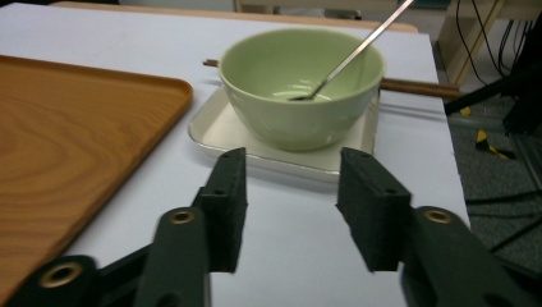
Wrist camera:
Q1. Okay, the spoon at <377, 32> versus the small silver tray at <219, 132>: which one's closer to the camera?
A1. The spoon.

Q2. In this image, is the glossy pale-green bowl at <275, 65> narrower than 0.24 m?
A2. Yes.

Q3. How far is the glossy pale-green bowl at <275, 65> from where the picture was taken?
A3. About 0.256 m.

